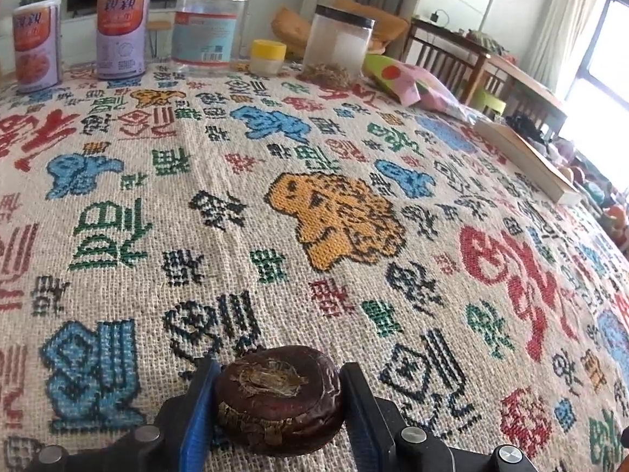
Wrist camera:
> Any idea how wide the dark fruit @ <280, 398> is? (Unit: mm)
around 41 mm
